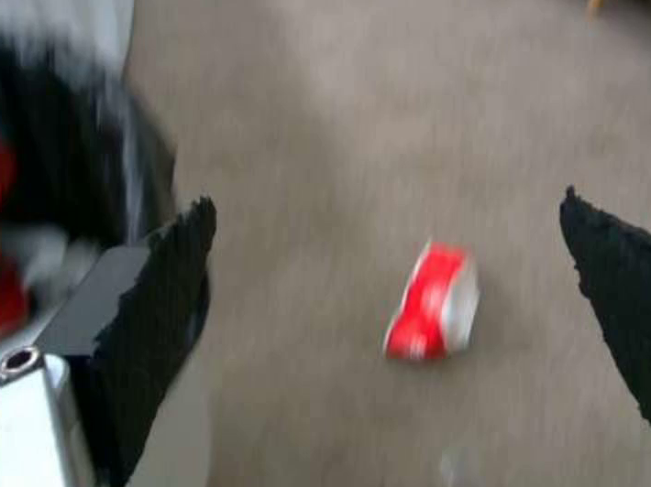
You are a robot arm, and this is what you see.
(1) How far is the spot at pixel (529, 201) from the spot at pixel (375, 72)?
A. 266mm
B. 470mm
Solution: B.
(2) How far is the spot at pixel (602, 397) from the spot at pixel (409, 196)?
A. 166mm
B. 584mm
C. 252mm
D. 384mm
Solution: D.
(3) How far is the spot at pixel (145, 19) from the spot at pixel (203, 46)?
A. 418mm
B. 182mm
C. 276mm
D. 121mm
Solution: C.
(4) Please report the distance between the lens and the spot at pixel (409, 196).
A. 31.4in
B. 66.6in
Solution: A.
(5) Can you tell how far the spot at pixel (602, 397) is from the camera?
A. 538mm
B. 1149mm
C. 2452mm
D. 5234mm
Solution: A.
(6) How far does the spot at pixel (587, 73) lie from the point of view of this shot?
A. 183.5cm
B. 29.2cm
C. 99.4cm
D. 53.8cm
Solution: C.
